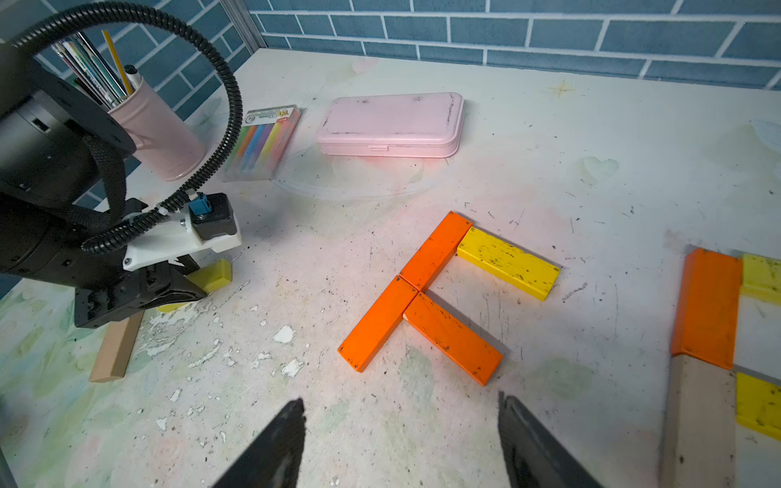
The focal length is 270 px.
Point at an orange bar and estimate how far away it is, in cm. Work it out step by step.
Pixel: (375, 327)
Edge pixels: (365, 313), (391, 333)
Span in pixels = sqrt((391 - 365)**2 + (333 - 313)**2) = 33 px
Actual span ~ 3.0 cm
Depth = focal length * actual span / span in pixels = 270 * 3.0 / 33 = 24.5 cm
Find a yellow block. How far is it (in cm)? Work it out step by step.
Pixel: (530, 273)
Edge pixels: (499, 278), (515, 247)
Span in pixels = sqrt((515 - 499)**2 + (278 - 247)**2) = 35 px
Actual span ~ 3.3 cm
Depth = focal length * actual span / span in pixels = 270 * 3.3 / 35 = 25.5 cm
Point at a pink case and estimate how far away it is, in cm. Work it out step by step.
Pixel: (410, 126)
Edge pixels: (320, 125), (461, 125)
Span in pixels = 461 - 320 = 141 px
Actual span ~ 20.1 cm
Depth = focal length * actual span / span in pixels = 270 * 20.1 / 141 = 38.5 cm
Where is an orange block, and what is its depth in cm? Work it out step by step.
Pixel: (451, 336)
Edge pixels: (442, 350), (463, 324)
Span in pixels = sqrt((463 - 442)**2 + (350 - 324)**2) = 33 px
Actual span ~ 2.9 cm
Depth = focal length * actual span / span in pixels = 270 * 2.9 / 33 = 23.7 cm
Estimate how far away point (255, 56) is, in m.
0.646
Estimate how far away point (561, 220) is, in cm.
28.6
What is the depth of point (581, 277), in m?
0.255
